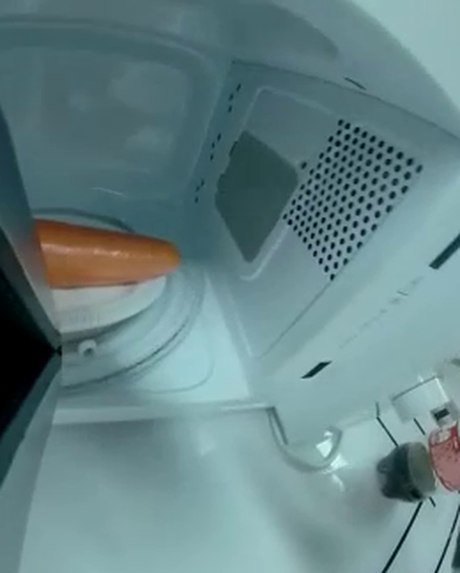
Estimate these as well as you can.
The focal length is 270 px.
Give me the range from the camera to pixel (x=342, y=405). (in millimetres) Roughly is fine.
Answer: That's 162 mm.
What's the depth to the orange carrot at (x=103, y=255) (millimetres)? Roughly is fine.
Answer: I'd say 151 mm.
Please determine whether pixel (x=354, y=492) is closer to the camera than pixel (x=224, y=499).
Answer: No.
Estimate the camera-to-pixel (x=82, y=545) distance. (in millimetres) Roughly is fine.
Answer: 93 mm from the camera.
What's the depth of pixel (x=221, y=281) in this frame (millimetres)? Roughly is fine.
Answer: About 231 mm.
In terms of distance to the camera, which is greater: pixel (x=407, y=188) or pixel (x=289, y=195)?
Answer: Pixel (x=289, y=195) sits farther back.
